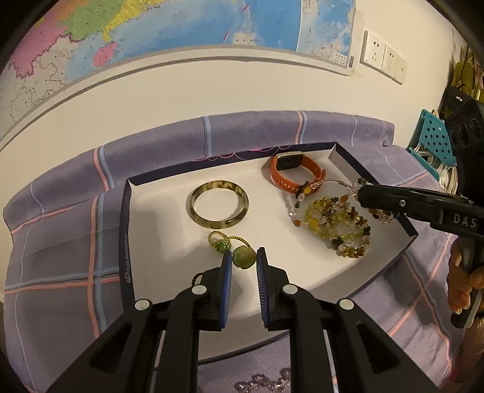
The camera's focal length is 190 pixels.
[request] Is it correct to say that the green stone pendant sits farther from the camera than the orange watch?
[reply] no
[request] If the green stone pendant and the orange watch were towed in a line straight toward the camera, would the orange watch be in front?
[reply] no
